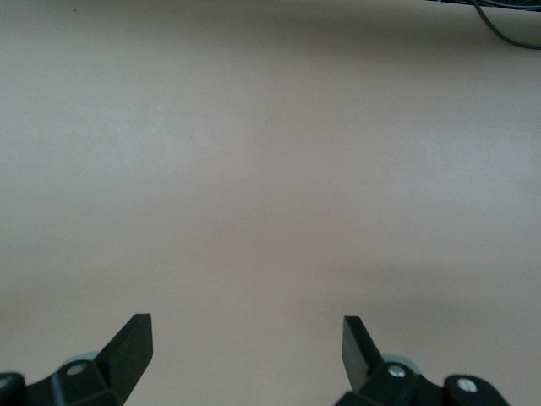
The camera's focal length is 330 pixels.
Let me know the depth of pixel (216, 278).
Approx. 59.1 cm
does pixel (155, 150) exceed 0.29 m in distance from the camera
Yep
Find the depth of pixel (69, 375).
Approx. 10.2 cm
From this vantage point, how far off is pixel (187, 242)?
Approx. 58.9 cm
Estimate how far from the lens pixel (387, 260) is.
Approx. 58.7 cm
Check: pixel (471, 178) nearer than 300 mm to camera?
Nope
